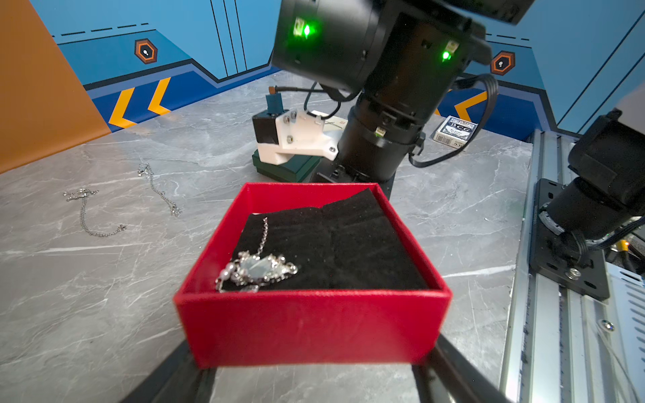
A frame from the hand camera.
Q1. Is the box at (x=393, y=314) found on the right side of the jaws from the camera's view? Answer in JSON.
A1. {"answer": true}

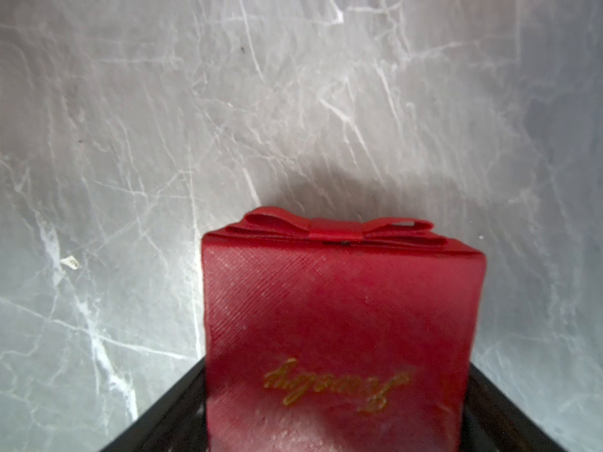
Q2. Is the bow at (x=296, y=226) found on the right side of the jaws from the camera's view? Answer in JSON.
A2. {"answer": false}

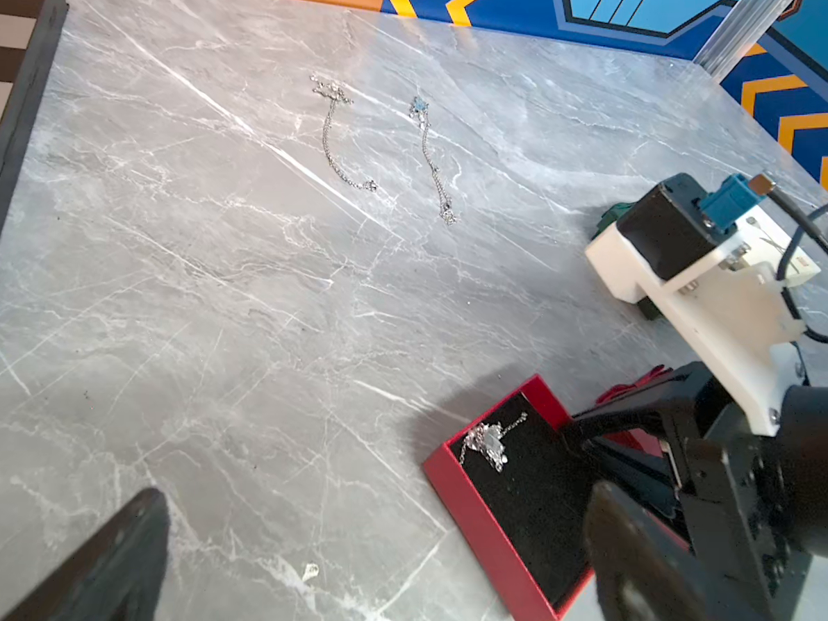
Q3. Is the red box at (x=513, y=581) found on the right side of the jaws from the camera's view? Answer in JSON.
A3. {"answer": true}

